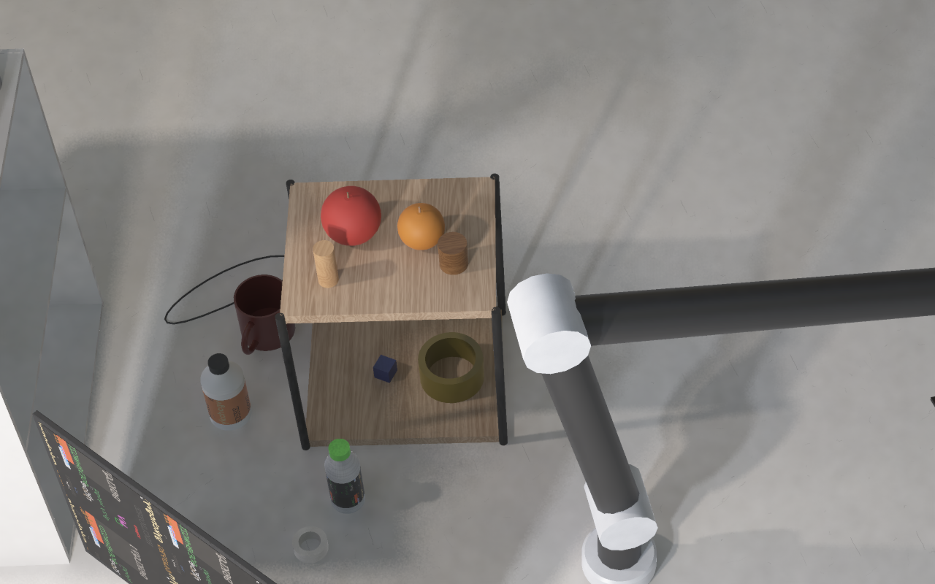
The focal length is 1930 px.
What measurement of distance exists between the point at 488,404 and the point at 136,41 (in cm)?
102.7

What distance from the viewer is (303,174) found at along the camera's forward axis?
126.30 inches

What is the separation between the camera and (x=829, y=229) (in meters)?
3.081

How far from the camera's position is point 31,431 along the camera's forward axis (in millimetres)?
2898

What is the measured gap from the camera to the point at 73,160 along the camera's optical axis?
10.674 ft

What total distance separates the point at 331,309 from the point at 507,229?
56.4cm

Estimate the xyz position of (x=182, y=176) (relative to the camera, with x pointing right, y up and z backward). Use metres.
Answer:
(-0.475, 0.193, -3.219)

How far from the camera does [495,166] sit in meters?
3.199

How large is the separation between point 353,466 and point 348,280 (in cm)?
27.1

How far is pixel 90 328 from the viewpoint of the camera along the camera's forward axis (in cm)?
301.7

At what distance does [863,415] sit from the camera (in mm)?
2856

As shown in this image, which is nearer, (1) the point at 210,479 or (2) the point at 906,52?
(1) the point at 210,479

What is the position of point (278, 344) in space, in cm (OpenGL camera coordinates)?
(-29.2, -8.1, -297.7)

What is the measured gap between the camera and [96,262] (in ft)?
10.205

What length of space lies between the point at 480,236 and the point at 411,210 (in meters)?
0.109

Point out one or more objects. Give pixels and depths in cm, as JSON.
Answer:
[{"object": "mug", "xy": [259, 313], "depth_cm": 302.4}]

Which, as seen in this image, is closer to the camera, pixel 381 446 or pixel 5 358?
pixel 5 358
